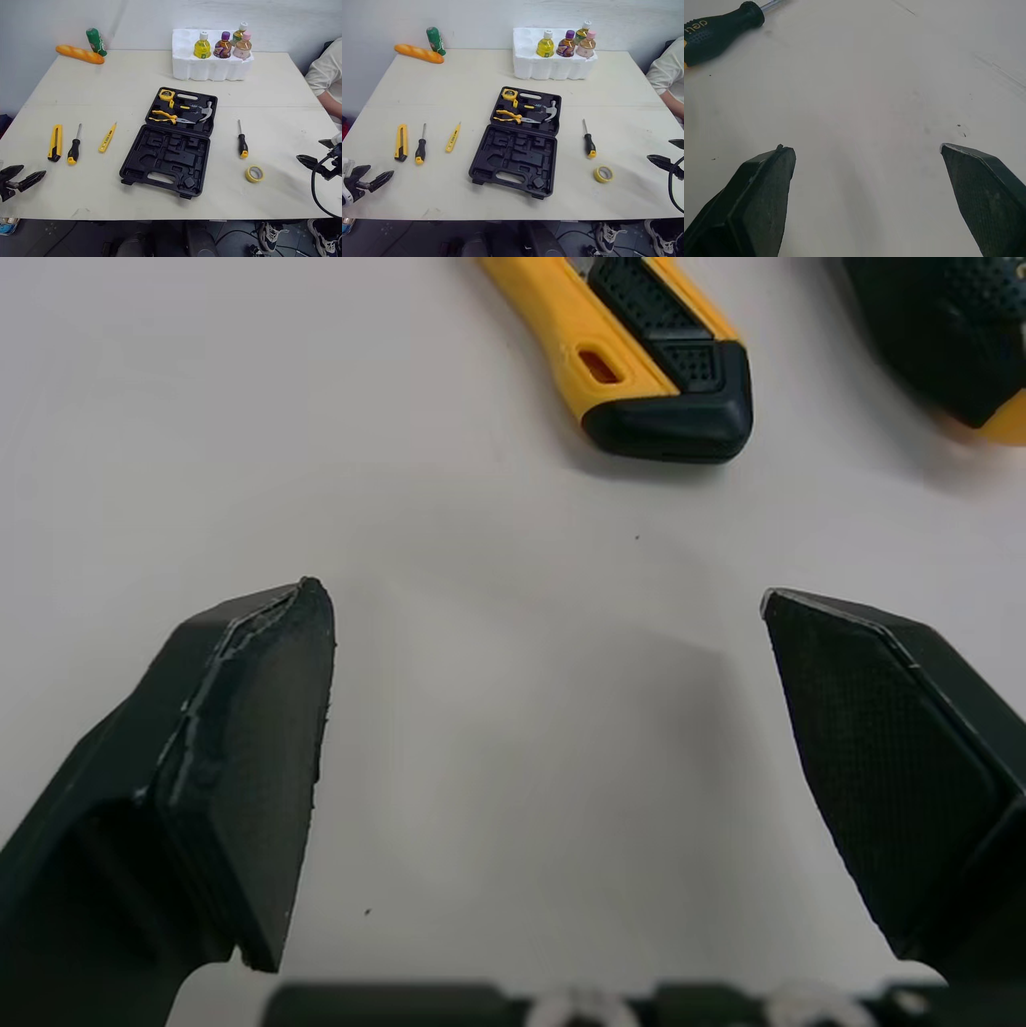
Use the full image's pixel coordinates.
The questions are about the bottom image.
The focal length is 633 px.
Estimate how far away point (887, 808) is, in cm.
6.8
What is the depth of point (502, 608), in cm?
10.9
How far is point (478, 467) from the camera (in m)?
0.118
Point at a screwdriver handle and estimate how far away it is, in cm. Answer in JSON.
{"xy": [931, 320], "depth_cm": 12.9}
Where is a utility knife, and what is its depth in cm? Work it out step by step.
Location: (652, 356)
Opposite edges: (556, 387), (703, 298)
Size in pixels = sqrt((703 - 556)^2 + (387 - 298)^2) = 172 px
Real size ≈ 3.4 cm
Depth = focal length * real size / size in pixels = 633 * 3.4 / 172 = 12.5 cm
